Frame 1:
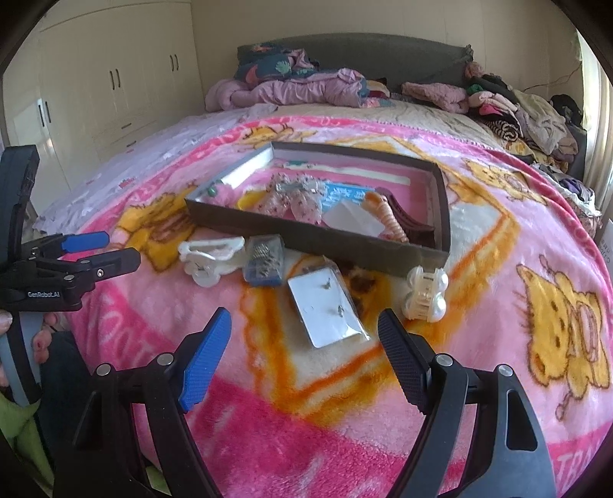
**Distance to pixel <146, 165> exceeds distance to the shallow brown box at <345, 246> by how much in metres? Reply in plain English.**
Estimated 0.359 meters.

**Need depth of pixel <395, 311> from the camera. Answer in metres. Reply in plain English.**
Pixel <395, 311> sits about 0.180 meters away.

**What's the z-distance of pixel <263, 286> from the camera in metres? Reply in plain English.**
The depth is 0.206 meters.

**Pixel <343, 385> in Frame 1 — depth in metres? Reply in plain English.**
0.141 meters from the camera.

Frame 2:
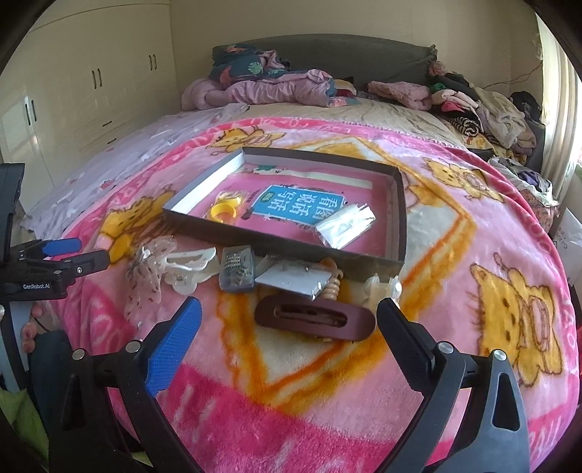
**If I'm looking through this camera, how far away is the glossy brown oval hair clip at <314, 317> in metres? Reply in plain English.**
The glossy brown oval hair clip at <314, 317> sits about 0.178 meters away.

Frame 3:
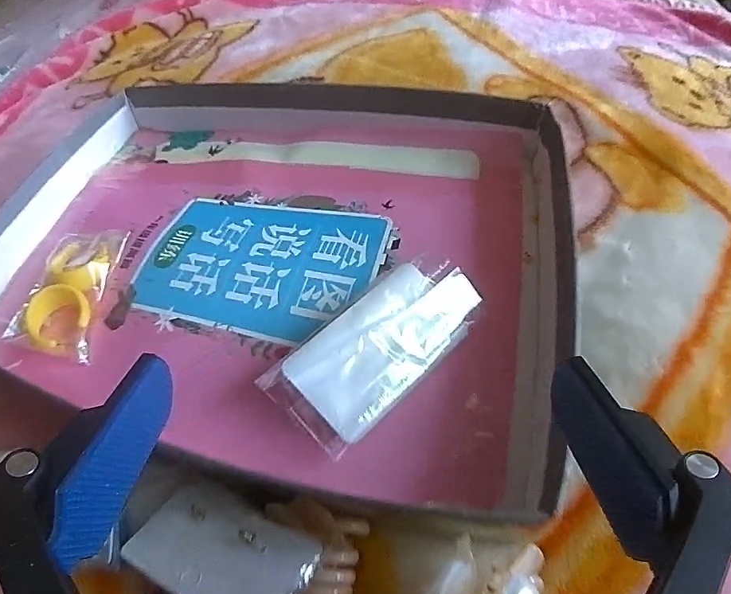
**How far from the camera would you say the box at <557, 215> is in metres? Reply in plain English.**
0.210 meters from the camera.

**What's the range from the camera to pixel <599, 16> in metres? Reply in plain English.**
That's 0.450 meters.

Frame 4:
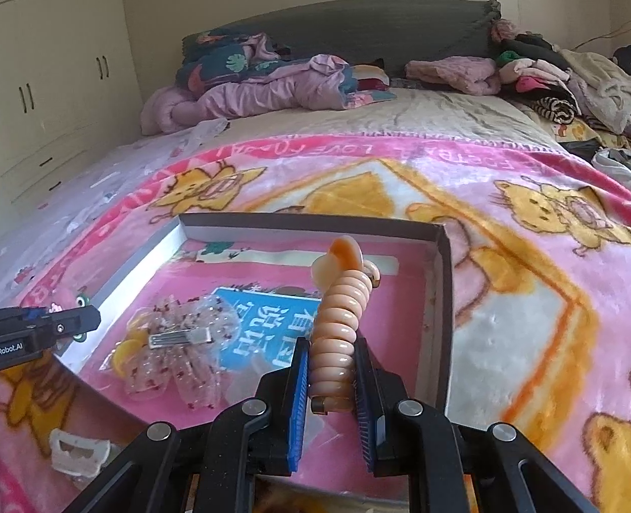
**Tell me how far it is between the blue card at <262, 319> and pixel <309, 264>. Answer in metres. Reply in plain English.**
About 0.077 meters, straight-line.

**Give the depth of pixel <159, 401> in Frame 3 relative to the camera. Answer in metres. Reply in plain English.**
Looks like 0.106 meters.

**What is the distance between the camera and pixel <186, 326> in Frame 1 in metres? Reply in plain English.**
It's about 0.182 meters away.

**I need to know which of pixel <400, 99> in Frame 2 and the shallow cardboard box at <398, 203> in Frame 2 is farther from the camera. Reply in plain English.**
Probably pixel <400, 99> in Frame 2.

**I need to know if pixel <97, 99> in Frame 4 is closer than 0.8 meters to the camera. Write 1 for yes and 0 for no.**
0

